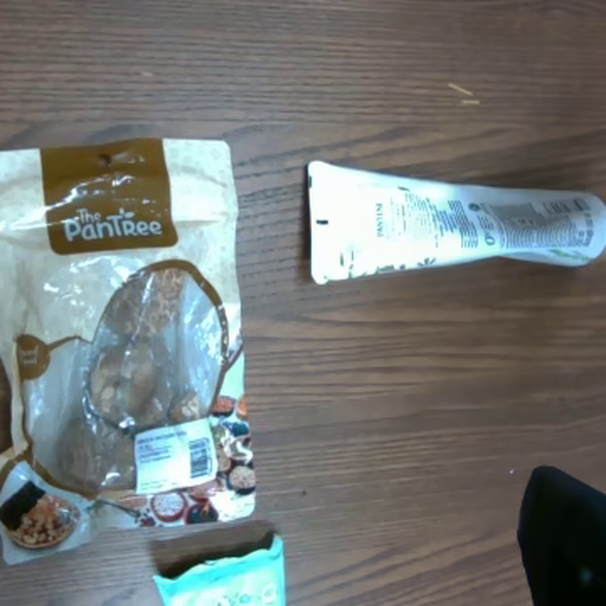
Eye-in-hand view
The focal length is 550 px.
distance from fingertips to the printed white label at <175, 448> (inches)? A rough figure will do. 9 in
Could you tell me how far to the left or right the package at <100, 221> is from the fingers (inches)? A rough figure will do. Left: 3 in
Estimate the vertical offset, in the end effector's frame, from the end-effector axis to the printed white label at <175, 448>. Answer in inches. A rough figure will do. Down: 6 in
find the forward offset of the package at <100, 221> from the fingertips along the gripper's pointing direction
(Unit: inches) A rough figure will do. 8 in
